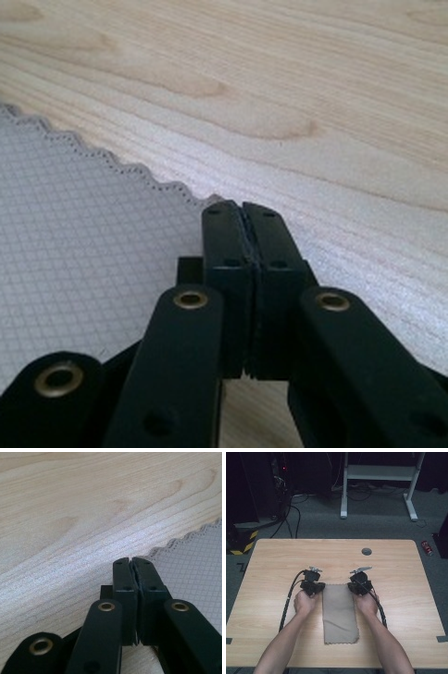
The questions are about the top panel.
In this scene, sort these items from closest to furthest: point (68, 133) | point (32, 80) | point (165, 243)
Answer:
point (165, 243), point (68, 133), point (32, 80)

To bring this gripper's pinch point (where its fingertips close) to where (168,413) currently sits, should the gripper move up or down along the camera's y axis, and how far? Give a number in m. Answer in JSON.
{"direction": "down", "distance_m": 0.016}

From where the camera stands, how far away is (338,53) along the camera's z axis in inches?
5.57

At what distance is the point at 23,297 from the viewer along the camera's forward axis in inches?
3.69

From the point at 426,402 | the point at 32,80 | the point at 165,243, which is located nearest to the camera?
the point at 426,402

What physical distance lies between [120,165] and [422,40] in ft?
0.367

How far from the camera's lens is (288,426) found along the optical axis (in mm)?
97

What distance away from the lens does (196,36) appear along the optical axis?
147 mm

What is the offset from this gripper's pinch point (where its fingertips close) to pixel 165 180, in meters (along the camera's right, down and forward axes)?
(-0.020, -0.019, 0.002)

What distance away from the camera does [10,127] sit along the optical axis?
12.1cm

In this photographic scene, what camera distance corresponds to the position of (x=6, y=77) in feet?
0.473

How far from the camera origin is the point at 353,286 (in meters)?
0.110

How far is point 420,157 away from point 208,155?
6.4 cm

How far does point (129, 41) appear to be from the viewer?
14.8 cm

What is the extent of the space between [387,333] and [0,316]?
83 mm

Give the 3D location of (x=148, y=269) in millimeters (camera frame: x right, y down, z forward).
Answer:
(-18, 11, 96)

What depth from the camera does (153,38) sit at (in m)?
0.148

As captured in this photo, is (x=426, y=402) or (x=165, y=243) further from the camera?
(x=165, y=243)

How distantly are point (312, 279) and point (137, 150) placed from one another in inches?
2.95

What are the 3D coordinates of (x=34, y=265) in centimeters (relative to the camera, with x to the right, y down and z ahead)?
(-4.6, 1.0, 9.7)

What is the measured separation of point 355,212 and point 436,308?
1.28 inches

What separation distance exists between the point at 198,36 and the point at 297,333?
11.8 centimetres

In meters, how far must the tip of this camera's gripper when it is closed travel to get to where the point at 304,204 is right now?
0.025

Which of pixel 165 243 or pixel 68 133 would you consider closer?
pixel 165 243

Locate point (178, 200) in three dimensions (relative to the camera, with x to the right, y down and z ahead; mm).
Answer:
(-12, -6, 104)

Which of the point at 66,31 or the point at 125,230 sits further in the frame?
the point at 66,31

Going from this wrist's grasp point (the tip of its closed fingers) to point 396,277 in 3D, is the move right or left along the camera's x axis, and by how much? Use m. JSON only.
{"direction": "right", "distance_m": 0.043}
